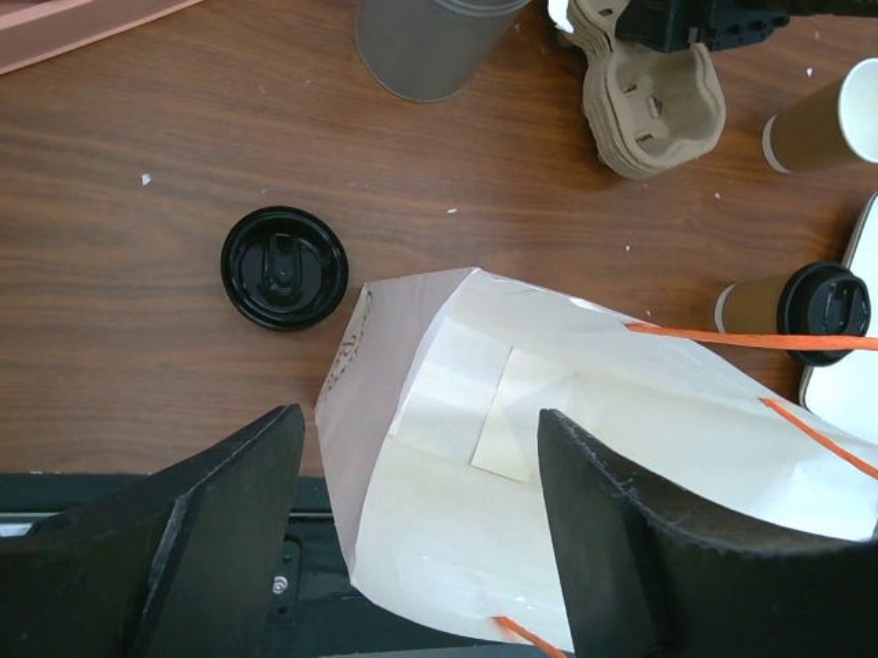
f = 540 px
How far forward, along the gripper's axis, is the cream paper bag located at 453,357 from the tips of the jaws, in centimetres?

20.8 cm ahead.

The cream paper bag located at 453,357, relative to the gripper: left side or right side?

The answer is right.

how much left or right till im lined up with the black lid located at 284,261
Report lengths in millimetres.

111 mm left, roughly.

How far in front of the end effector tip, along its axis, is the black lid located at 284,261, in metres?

Approx. 0.224 m.

